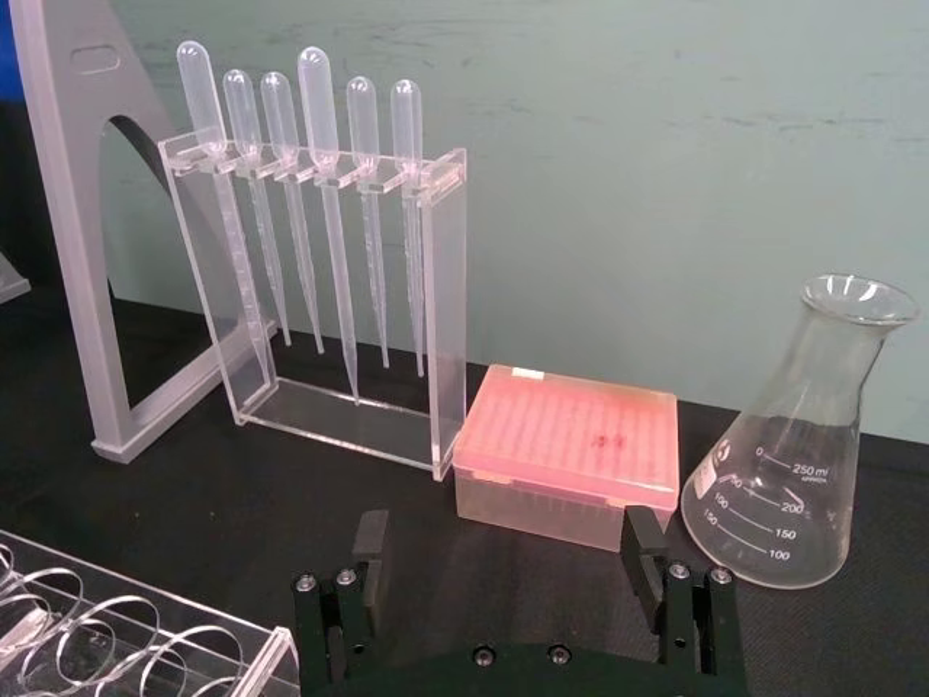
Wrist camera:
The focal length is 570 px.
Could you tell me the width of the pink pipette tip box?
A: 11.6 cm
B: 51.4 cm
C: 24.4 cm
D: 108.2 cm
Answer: A
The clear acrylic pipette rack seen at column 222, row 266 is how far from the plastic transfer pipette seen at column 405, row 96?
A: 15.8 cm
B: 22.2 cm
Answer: A
